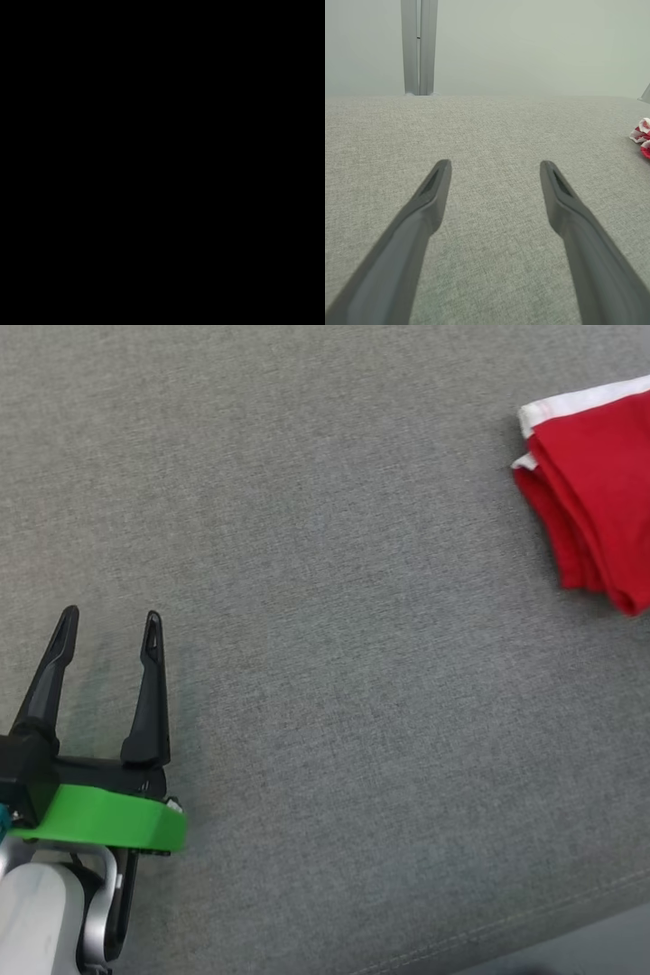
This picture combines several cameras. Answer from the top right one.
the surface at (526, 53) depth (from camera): 65.0 cm.
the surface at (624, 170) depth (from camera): 23.9 cm.
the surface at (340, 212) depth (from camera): 13.6 cm.
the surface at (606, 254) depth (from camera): 6.1 cm.
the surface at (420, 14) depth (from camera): 48.6 cm.
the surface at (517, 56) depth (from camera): 64.2 cm.
